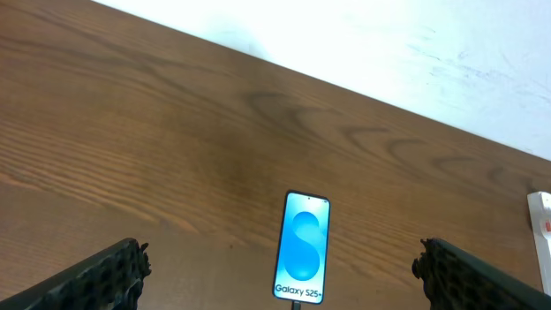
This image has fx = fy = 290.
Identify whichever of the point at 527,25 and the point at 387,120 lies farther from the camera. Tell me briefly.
The point at 387,120, I'd say.
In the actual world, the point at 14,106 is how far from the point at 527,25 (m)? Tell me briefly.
About 0.770 meters.
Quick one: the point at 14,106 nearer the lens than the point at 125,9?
yes
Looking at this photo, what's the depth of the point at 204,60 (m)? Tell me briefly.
Looks like 0.546 meters.
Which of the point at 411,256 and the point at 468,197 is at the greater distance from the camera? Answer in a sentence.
The point at 468,197 lies farther out.
